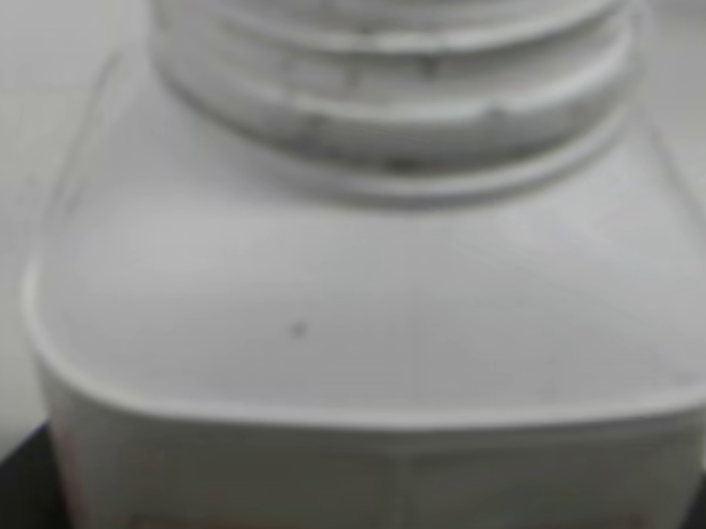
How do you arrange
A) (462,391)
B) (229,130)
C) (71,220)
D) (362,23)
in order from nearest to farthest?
(462,391), (71,220), (229,130), (362,23)

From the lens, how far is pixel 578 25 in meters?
0.311

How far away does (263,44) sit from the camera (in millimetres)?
284

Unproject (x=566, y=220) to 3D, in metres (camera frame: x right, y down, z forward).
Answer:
(0.057, -0.012, 0.228)

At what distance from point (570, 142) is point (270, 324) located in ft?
0.381

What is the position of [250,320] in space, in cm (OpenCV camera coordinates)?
(-2.3, 1.3, 19.2)

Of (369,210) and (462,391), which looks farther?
(369,210)

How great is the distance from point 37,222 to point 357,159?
8.8 cm

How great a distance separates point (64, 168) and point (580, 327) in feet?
0.453

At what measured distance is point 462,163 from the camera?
244mm

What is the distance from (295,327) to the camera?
191 millimetres

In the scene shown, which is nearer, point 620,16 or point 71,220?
point 71,220

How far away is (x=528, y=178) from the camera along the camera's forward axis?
0.787 ft

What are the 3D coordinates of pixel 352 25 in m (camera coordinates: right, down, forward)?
(0.000, -0.086, 0.299)

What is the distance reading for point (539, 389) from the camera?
18.6 centimetres

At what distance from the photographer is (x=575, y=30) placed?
308mm

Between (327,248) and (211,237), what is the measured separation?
29mm

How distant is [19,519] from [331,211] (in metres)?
0.154

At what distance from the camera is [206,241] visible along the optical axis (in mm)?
210

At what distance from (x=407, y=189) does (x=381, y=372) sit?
0.065 meters

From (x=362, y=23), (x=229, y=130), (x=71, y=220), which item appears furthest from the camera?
(x=362, y=23)

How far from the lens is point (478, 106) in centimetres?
26.6

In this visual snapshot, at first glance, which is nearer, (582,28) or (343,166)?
(343,166)
